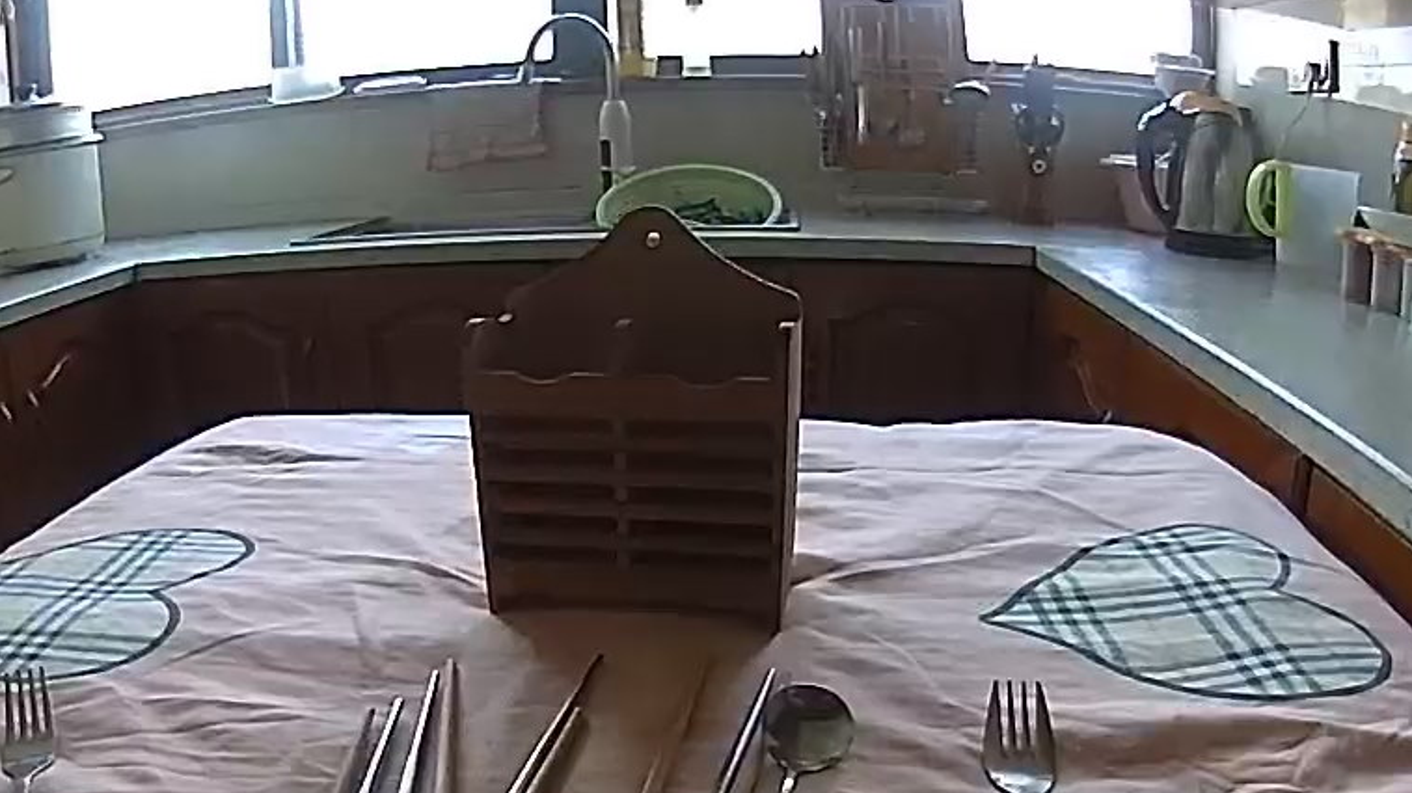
Is the breadth of the wooden utensil holder smaller than 6 cm? True or false?
false
what depth is the metal spoon at
The depth is 41.2 cm.
depth of the kettle near (x=1194, y=147)
The camera is 154.1 cm from the kettle near (x=1194, y=147).
